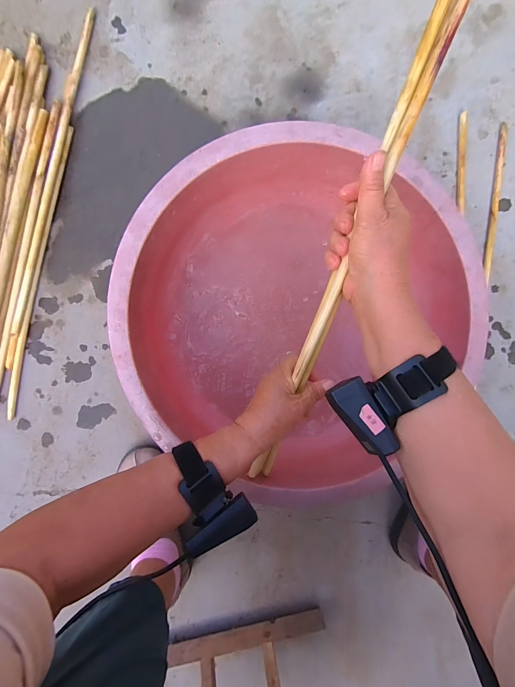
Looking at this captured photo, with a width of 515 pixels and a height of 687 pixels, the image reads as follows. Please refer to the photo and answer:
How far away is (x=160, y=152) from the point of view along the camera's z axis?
48.4 centimetres

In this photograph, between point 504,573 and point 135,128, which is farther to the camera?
point 135,128

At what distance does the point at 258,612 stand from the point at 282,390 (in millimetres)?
481

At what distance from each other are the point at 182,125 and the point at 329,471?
1.920ft

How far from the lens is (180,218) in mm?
405

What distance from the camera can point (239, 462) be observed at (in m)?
0.291

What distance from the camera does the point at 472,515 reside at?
0.219 metres

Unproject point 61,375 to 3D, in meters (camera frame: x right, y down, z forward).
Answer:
(-0.331, 0.053, 0.500)

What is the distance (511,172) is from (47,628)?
806 millimetres

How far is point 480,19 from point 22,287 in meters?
0.873

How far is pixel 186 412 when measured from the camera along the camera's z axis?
434 mm

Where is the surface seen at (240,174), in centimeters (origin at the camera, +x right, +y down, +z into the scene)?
(-2.3, -22.9, 40.0)

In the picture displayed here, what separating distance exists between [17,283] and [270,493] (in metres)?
0.506

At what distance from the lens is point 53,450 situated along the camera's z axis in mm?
510

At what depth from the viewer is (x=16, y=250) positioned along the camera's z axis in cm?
47.0

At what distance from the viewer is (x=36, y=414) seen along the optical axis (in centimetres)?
50.4

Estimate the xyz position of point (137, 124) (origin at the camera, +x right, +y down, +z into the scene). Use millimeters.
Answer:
(-192, -350, 474)

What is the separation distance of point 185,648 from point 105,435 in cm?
39.1

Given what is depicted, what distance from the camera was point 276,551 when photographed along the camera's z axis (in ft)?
1.737

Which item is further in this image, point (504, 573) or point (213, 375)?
point (213, 375)

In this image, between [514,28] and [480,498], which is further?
[514,28]
